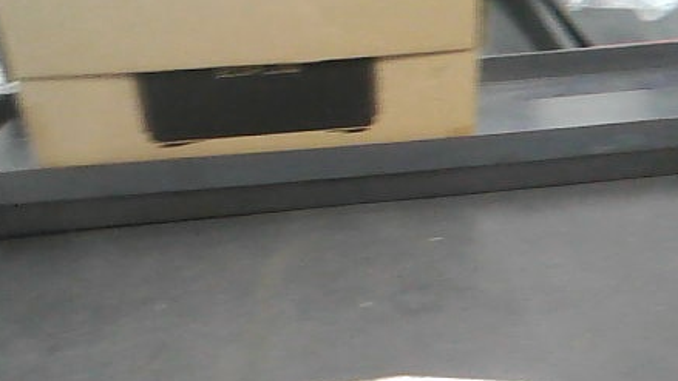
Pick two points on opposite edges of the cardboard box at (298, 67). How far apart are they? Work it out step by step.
Real span ≈ 44.9 cm
Opposite edges: (10, 67), (476, 67)
Span in the image = 476 - 10 = 466 px
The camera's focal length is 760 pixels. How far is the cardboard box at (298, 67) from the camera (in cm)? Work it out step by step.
Distance = focal length · real span / span in the image = 760 · 44.9 / 466 = 73.2 cm
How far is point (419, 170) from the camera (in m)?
0.860
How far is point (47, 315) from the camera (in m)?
0.745
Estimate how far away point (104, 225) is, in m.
0.860
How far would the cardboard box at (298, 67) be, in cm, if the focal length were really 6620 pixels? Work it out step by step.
Distance = focal length · real span / span in the image = 6620 · 44.9 / 466 = 637.8 cm
